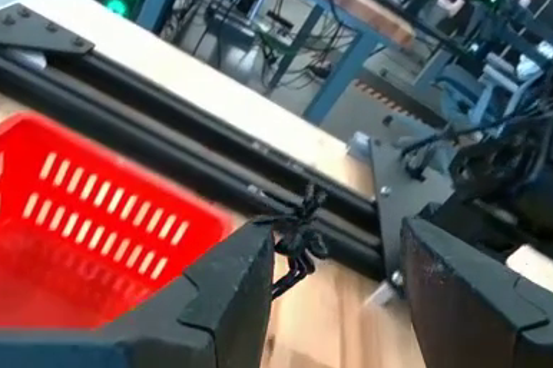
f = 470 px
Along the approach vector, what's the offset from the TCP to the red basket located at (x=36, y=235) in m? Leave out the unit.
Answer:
0.109
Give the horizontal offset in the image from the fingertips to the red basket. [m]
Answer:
0.144 left
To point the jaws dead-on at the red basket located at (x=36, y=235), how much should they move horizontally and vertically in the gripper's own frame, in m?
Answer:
0.144 left, 0.060 down
